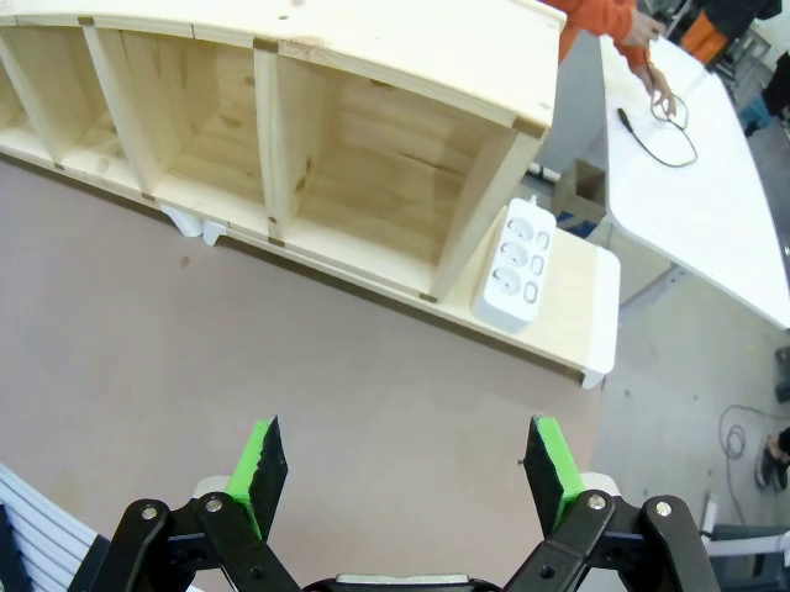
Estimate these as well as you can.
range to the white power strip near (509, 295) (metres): 0.503
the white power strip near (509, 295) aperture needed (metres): 0.072
